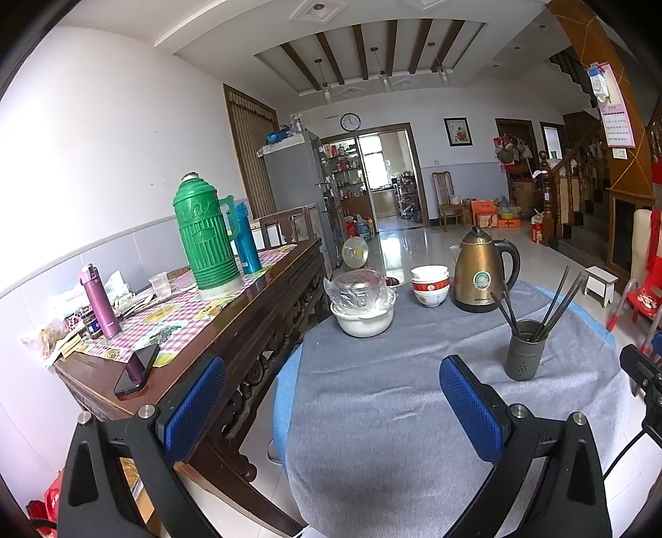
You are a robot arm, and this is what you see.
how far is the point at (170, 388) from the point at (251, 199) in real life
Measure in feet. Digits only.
8.6
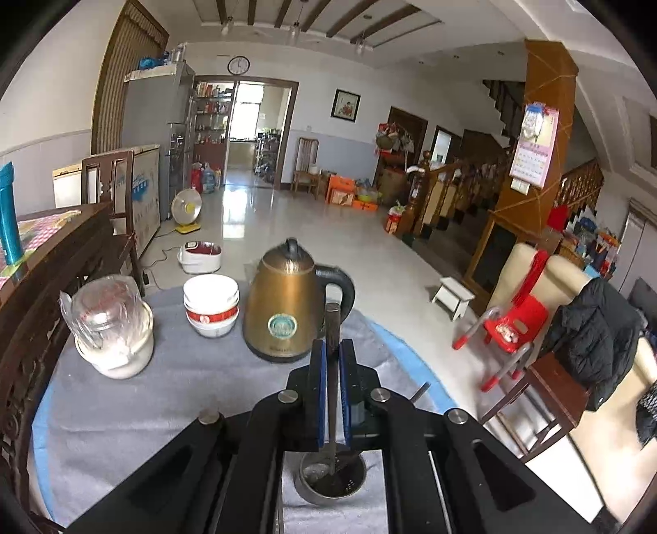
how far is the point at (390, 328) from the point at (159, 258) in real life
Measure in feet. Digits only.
6.2
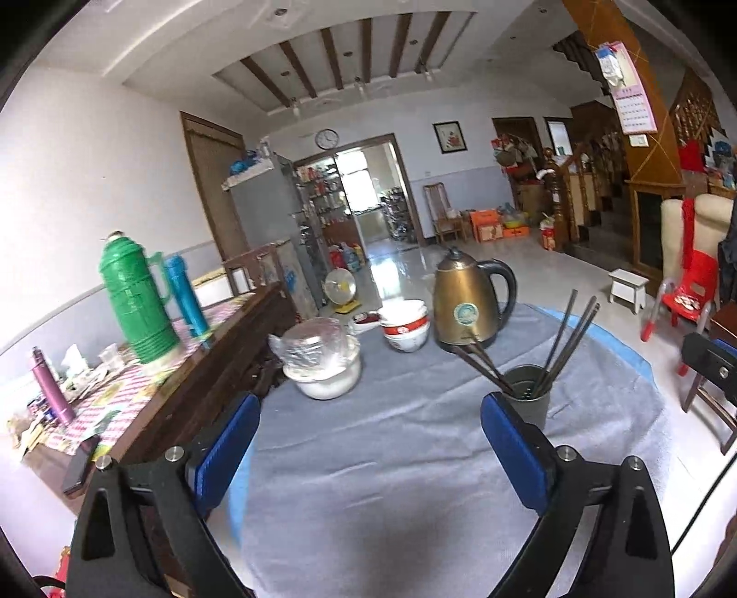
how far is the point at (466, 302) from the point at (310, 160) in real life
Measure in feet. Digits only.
15.1
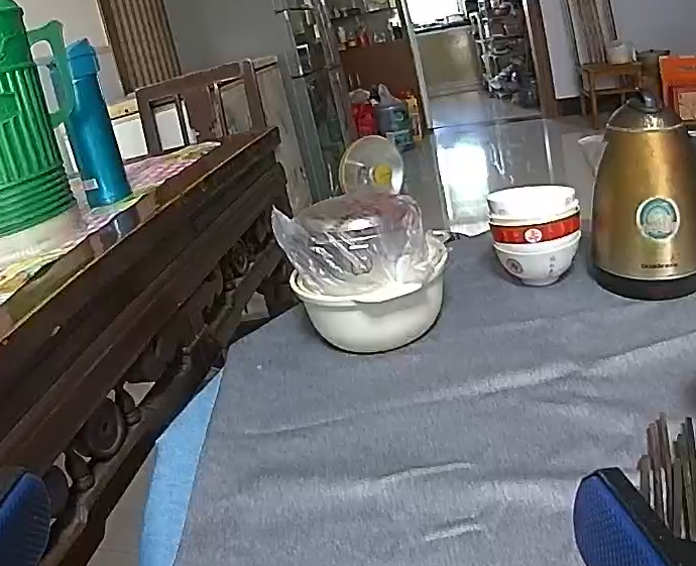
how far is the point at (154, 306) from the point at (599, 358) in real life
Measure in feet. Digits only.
1.6
